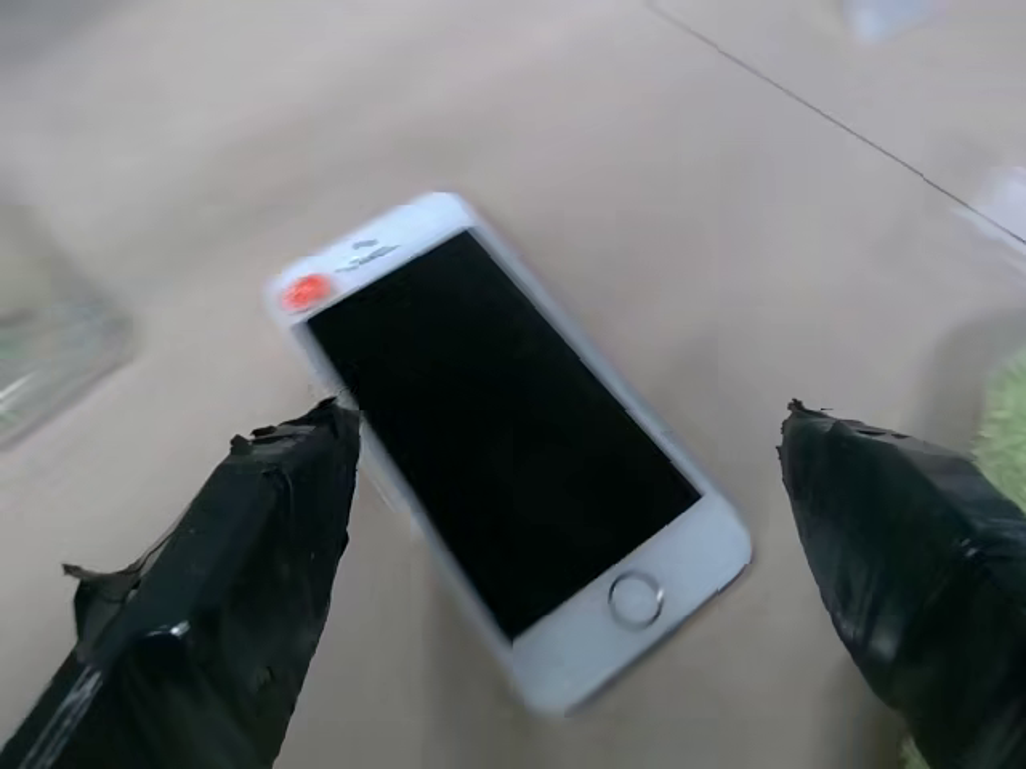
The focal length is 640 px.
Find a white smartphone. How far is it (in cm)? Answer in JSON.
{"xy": [443, 303], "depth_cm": 15.1}
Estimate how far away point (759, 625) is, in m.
0.112
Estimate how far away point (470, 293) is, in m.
0.152
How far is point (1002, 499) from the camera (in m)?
0.065
